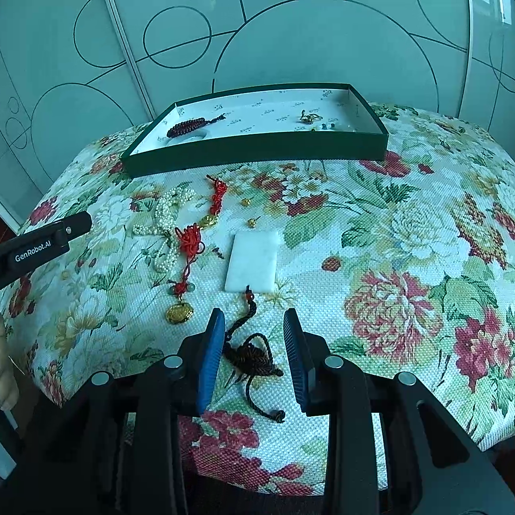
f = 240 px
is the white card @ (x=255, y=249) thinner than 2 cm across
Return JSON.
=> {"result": false}
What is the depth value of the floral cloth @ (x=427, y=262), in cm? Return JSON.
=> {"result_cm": 15.8}
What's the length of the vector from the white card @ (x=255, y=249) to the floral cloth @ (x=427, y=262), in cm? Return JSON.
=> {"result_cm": 14.0}
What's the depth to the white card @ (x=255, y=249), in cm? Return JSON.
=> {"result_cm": 18.9}
